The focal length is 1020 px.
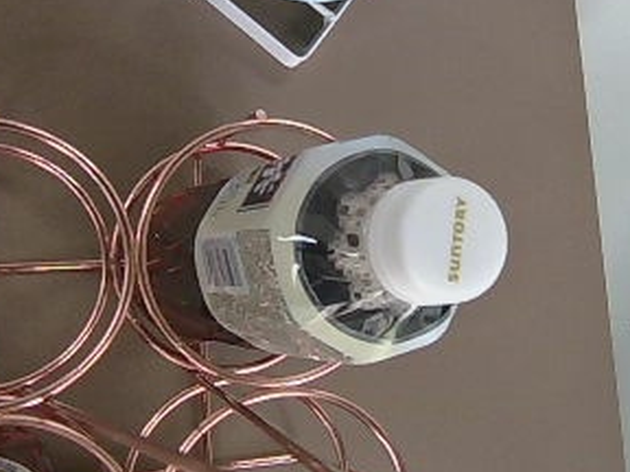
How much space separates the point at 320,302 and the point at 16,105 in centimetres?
20.8

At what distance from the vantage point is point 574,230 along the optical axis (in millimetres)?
495

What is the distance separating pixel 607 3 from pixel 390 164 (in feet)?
1.37

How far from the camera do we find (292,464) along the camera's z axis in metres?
0.44

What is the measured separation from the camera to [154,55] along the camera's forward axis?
0.43 m

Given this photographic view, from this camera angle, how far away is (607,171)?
0.62 meters

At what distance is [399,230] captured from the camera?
0.768 feet

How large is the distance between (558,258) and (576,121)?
6.9 centimetres

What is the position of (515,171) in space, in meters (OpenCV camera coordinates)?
(0.097, -0.031, 0.487)

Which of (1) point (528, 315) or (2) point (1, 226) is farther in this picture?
(1) point (528, 315)

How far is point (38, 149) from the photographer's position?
0.42 metres

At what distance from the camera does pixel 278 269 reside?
26.4 centimetres

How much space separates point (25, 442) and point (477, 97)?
253 mm

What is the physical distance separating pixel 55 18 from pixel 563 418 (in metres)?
0.29

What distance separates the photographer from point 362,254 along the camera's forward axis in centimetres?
25.4

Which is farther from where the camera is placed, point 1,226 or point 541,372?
point 541,372

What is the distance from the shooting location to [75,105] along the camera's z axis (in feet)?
1.39

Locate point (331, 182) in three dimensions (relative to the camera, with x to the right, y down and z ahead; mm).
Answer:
(4, -14, 263)

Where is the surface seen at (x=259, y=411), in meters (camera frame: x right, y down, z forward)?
(-0.024, 0.076, 0.440)

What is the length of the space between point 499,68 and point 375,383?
163 mm
